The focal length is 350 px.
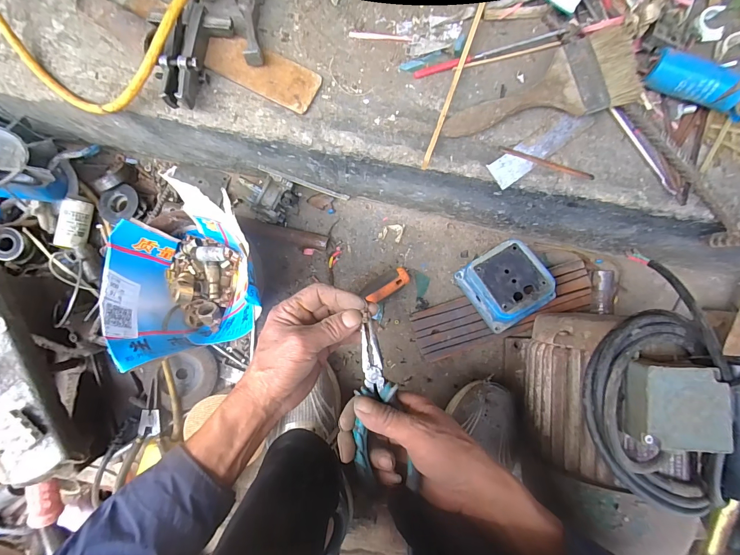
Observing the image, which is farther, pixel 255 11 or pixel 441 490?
pixel 255 11

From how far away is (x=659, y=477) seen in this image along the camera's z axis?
1.078 feet

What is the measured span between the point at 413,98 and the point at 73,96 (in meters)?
0.359

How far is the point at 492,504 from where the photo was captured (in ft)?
0.942

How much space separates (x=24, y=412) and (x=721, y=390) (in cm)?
69.5

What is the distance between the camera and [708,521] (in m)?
0.458

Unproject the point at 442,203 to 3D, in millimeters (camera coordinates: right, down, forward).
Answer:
(96, -98, 465)

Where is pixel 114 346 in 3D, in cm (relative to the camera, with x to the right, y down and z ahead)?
(-29.0, 7.9, 39.9)

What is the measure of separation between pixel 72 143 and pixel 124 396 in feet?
1.250

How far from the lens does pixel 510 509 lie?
0.285 meters

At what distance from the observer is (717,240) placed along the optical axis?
0.374 meters

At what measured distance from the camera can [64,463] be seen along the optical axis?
39.7 centimetres

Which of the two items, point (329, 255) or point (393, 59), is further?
point (329, 255)

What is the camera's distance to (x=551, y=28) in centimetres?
35.8

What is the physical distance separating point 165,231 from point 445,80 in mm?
406

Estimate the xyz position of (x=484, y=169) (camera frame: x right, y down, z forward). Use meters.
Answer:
(0.116, -0.110, 0.356)

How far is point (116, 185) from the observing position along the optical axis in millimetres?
495

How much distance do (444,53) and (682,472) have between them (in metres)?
0.478

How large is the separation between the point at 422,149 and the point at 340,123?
0.088 metres

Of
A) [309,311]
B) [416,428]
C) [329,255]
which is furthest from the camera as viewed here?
[329,255]

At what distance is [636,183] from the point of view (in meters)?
0.359

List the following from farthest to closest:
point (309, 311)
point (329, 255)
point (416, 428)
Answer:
point (329, 255) > point (309, 311) > point (416, 428)

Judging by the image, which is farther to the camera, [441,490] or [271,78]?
[271,78]
